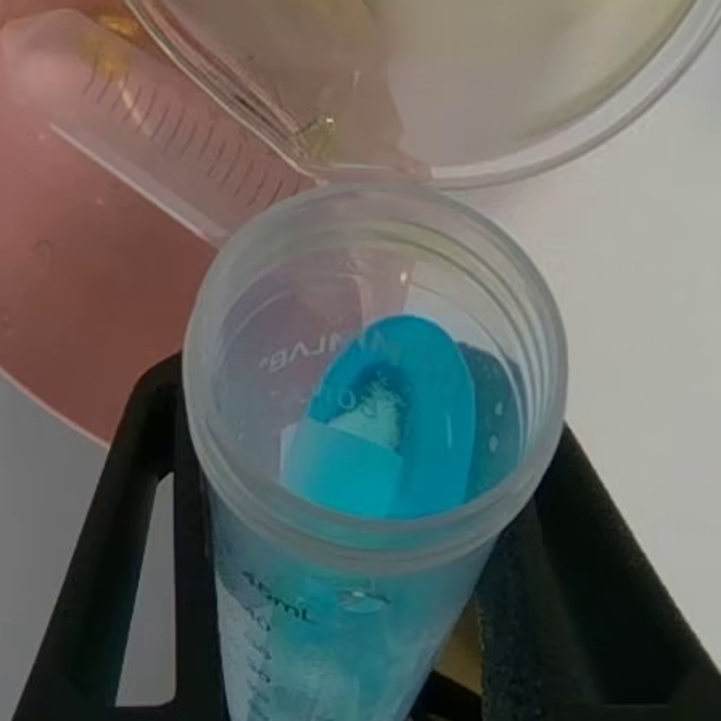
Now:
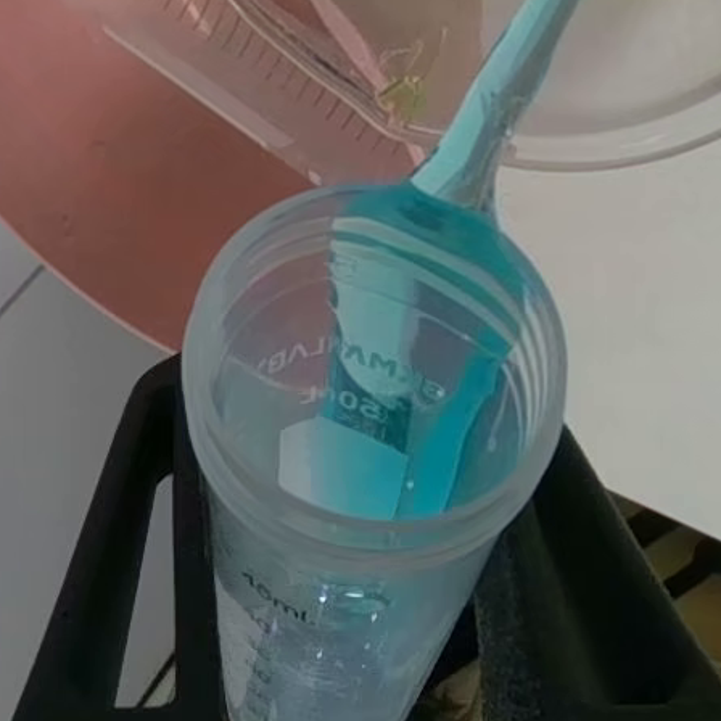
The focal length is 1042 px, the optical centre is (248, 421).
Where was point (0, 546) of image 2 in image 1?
out of view
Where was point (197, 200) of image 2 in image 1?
[137, 300]
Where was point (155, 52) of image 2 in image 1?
[98, 147]
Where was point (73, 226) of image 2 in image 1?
[14, 320]
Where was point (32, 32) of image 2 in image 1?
out of view
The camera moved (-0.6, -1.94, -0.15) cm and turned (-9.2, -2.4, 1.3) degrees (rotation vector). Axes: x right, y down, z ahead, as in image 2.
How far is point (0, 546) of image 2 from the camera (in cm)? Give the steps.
In image 1: out of view, so can't triangulate
Depth ≈ 50.4 cm
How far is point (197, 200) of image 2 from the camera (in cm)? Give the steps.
In image 1: (137, 300)
Lens distortion: small
Without the rotation = (137, 300) rotated by (9.2, 2.4, -1.3) degrees = (173, 129)
Shift in y = 129 - 200 = -71 px
Pixels from centre = 129 - 421 = -292 px
Depth = (focal length * move down - pixels from centre * move ahead) / shift = (1042 * (-1.94) - (-292) * (-0.15)) / (-71) = (-2021.48 - 43.8) / (-71) = -2065.28 / (-71) = 29.1 cm
